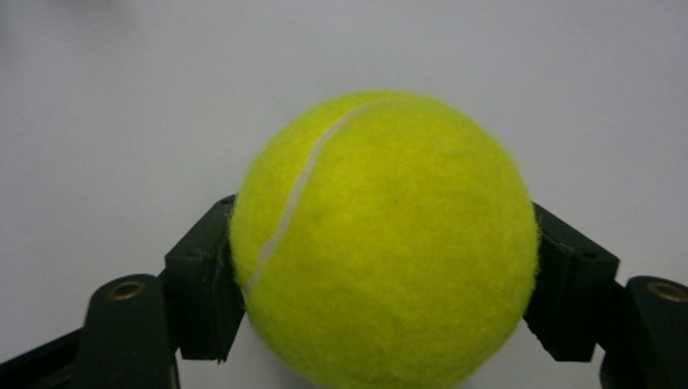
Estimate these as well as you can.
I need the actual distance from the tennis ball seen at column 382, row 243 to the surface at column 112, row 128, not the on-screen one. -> 151 millimeters
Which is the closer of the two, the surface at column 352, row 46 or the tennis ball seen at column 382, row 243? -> the tennis ball seen at column 382, row 243
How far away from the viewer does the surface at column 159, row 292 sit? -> 60 millimeters
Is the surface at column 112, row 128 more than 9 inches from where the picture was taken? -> no
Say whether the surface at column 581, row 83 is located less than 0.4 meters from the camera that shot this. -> yes
